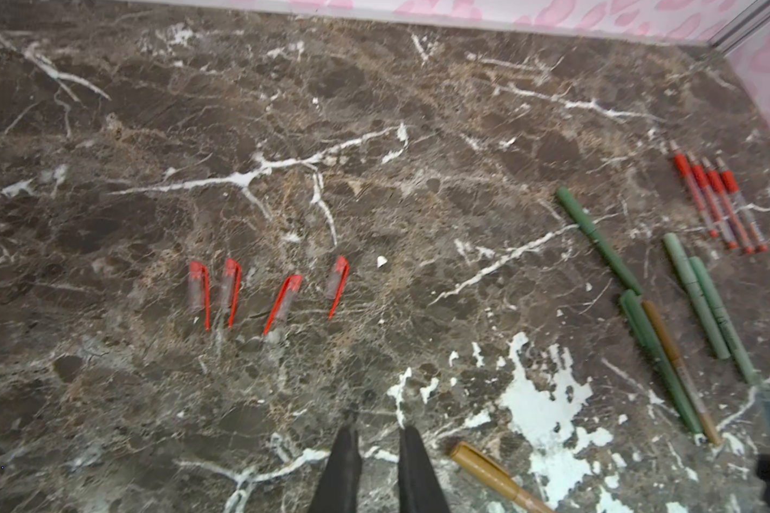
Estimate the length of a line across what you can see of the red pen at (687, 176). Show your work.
Physical span ≈ 13.4 cm
Endpoints: (672, 141), (714, 237)
Span in the image = √((714 - 672)² + (237 - 141)²) = 105 px
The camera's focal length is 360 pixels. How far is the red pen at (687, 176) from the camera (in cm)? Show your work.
Distance from the camera = focal length · physical span / span in the image = 360 · 13.4 / 105 = 45.9 cm
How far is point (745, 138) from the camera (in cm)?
57.8
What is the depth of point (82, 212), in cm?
28.2
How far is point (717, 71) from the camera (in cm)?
63.2
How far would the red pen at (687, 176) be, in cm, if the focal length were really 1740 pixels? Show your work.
Distance from the camera = focal length · physical span / span in the image = 1740 · 13.4 / 105 = 222.1 cm
